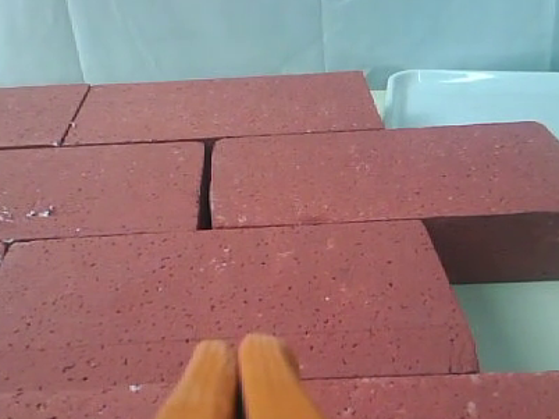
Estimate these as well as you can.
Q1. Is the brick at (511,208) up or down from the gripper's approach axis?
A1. down

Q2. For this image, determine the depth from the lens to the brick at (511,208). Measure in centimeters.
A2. 39.7 cm

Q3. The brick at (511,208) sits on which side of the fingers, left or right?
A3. right

